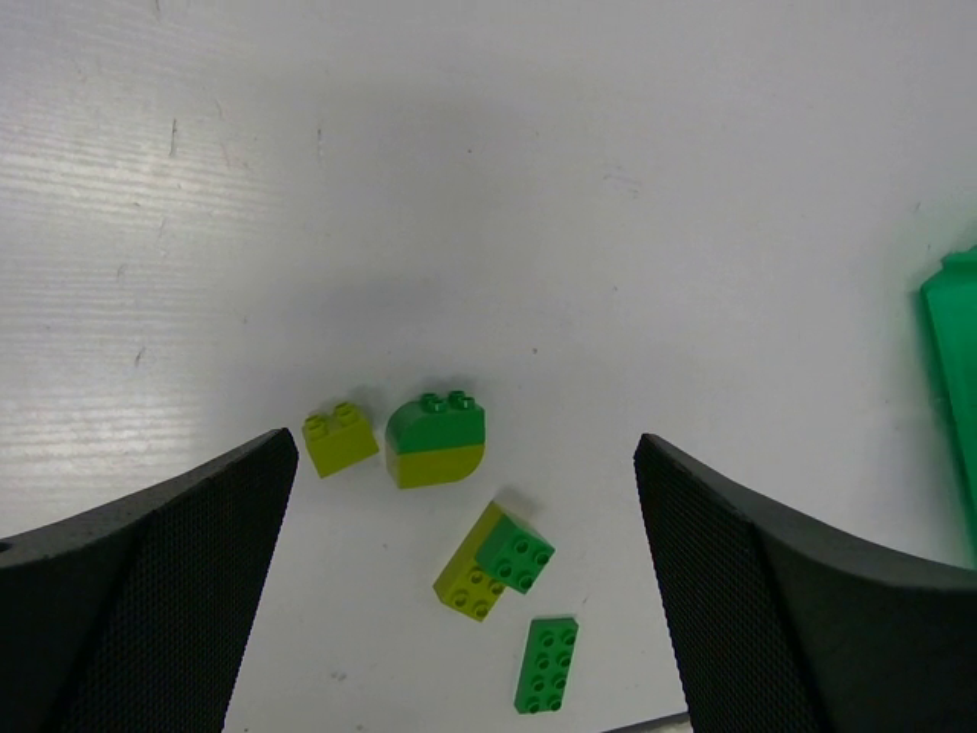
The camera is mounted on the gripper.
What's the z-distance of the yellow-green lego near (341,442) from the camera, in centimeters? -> Somewhere near 29.2 centimeters.
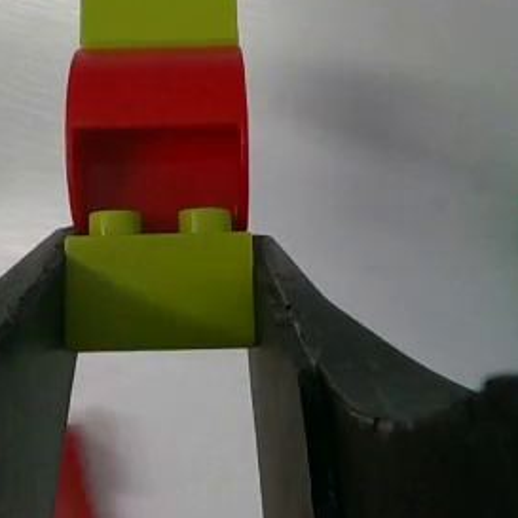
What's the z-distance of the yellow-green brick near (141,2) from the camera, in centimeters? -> Somewhere near 14.8 centimeters.
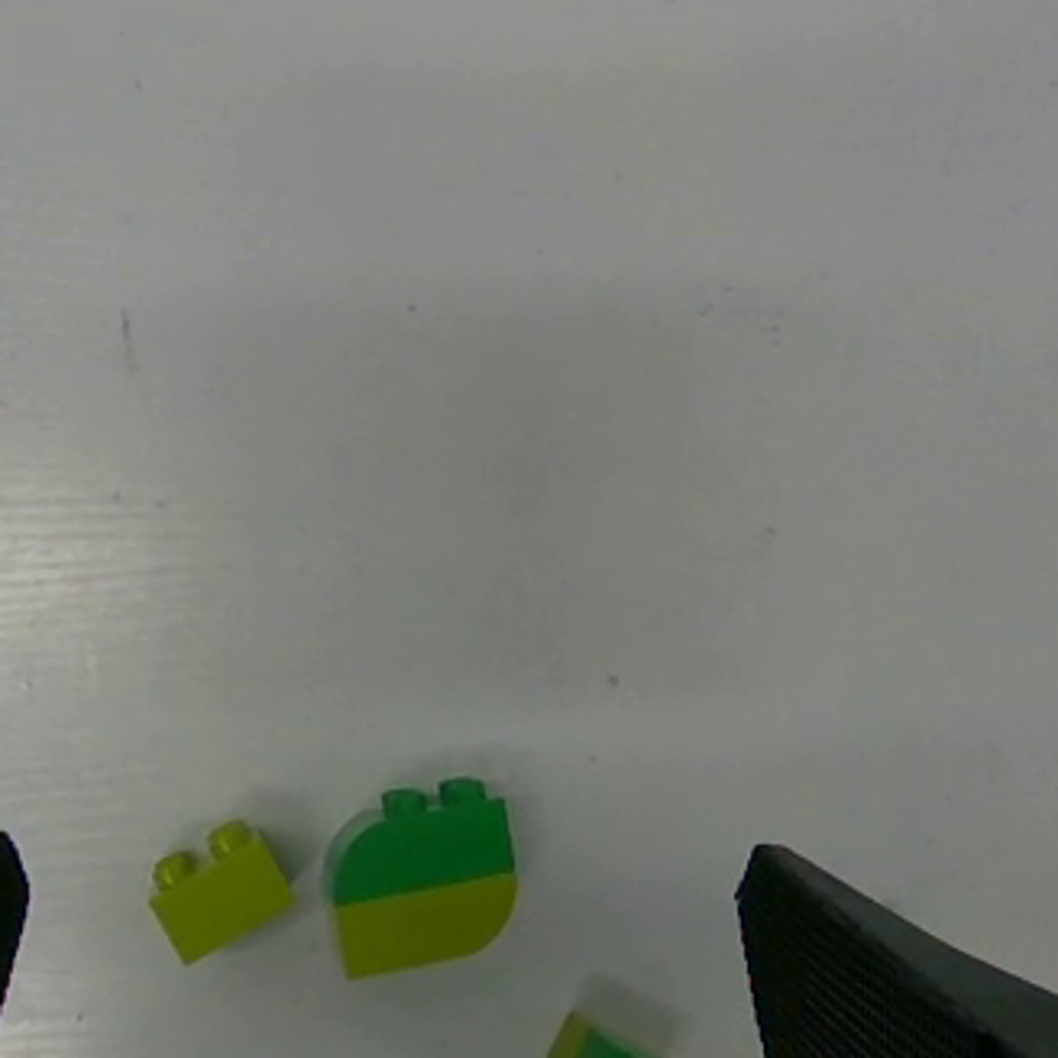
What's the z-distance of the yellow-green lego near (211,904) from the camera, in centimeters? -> Somewhere near 31.2 centimeters.
